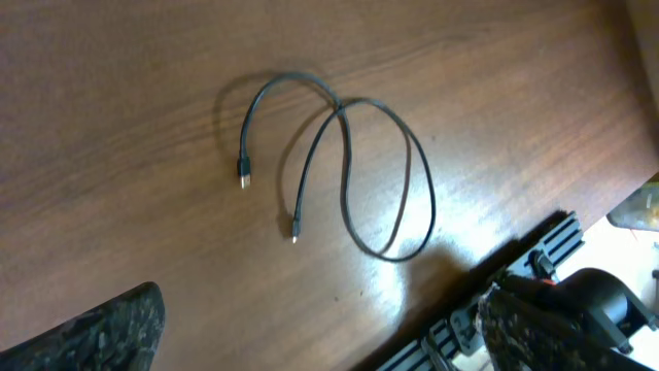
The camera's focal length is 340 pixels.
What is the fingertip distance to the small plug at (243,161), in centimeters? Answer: 28.0
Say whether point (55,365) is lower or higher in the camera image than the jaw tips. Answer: lower
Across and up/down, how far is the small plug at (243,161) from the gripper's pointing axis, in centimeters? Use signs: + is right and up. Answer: -9.2, -6.0
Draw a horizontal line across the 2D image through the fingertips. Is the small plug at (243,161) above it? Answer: yes
